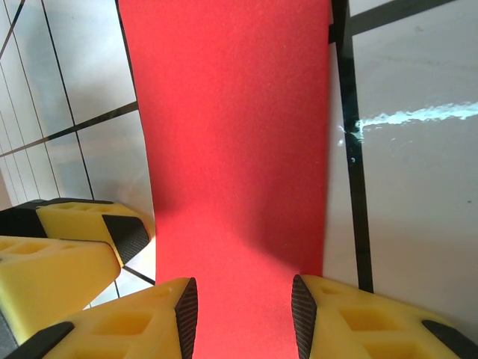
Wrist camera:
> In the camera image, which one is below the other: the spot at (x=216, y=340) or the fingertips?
the spot at (x=216, y=340)
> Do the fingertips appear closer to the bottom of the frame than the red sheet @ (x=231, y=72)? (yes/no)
yes
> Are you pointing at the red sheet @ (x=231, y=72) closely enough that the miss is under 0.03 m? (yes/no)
no
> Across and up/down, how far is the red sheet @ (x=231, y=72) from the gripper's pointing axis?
left by 0.004 m / up by 0.062 m
